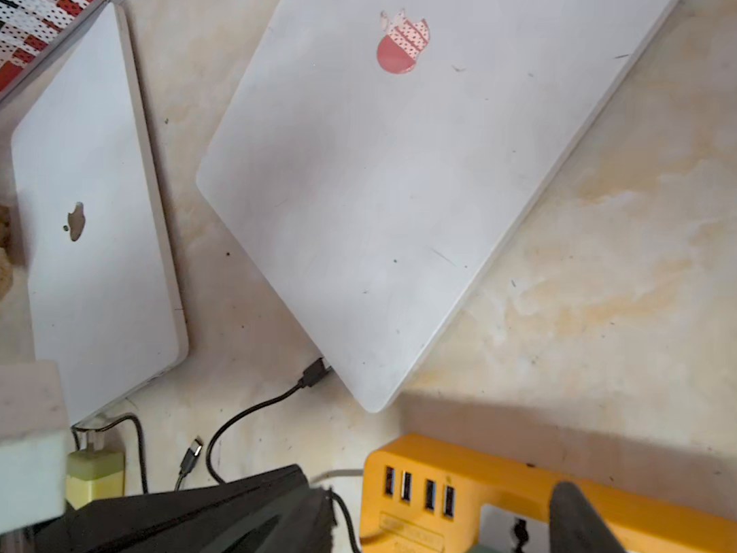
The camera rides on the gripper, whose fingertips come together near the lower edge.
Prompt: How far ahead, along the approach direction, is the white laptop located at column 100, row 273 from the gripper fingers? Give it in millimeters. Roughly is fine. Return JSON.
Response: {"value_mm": 271}

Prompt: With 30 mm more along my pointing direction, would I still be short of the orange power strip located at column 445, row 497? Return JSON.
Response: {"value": true}

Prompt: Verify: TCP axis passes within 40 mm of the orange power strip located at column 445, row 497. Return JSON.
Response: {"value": false}

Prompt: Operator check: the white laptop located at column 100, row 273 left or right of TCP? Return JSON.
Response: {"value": "left"}

